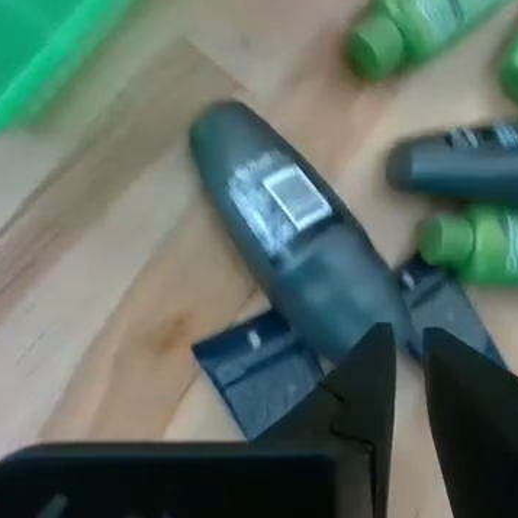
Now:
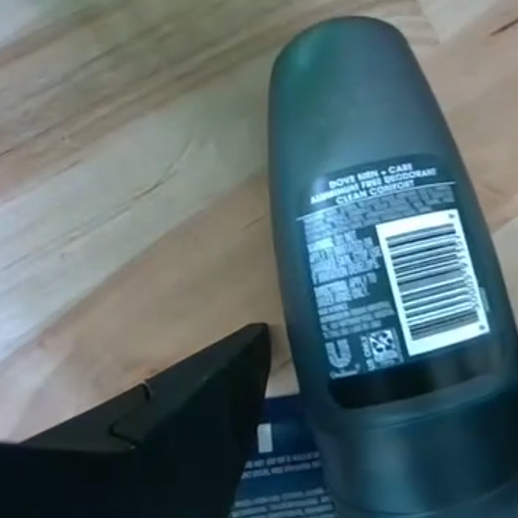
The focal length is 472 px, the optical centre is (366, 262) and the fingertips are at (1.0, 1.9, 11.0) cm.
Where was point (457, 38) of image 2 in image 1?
[273, 94]
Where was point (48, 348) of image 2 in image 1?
[115, 325]
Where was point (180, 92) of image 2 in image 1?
[146, 165]
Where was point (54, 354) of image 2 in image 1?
[120, 327]
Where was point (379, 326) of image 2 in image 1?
[280, 223]
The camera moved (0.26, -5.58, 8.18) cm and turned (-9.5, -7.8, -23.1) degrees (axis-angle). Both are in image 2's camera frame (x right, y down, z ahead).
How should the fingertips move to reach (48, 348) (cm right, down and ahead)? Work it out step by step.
In image 1: (115, 325)
Lens distortion: small
Corrected for the turn = (115, 325) rotated by (9.5, 7.8, 23.1) degrees = (200, 161)
Disparity in y = 161 - 348 = -187 px
Pixels from centre = 161 - 262 = -101 px
Depth = (focal length × move down - pixels from centre × move ahead) / disparity = (472 × (-5.58) - (-101) × 8.18) / (-187) = (-2633.76 - (-826.18)) / (-187) = -1807.58 / (-187) = 9.7 cm
Right of the camera = (x - centre x) × depth / focal length = (48 - 366) × 9.7 / 472 = -6.5 cm
Down from the camera = (y - centre y) × depth / focal length = (348 - 262) × 9.7 / 472 = 1.8 cm
From the fingertips = (right, down, depth) - fingertips = (-6.5, 1.8, 9.7) - (1.0, 1.9, 11.0) = (-7.5, -0.1, -1.3) cm
Between the fingers? no
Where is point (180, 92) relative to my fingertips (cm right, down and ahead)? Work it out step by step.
In image 1: (146, 165)
Lens distortion: small
Corrected for the turn = (146, 165) rotated by (9.5, 7.8, 23.1) degrees = (278, 19)
Disparity in x = 278 - 180 = 98 px
Pixels from centre = 278 - 366 = -88 px
Depth = (focal length × move right - pixels from centre × move ahead) / disparity = (472 × 0.26 - (-88) × 8.18) / 98 = (122.72 - (-719.84)) / 98 = 842.56 / 98 = 8.6 cm
Right of the camera = (x - centre x) × depth / focal length = (180 - 366) × 8.6 / 472 = -3.4 cm
Down from the camera = (y - centre y) × depth / focal length = (92 - 262) × 8.6 / 472 = -3.1 cm
From the fingertips = (right, down, depth) - fingertips = (-3.4, -3.1, 8.6) - (1.0, 1.9, 11.0) = (-4.4, -5.0, -2.4) cm
Between the fingers? no
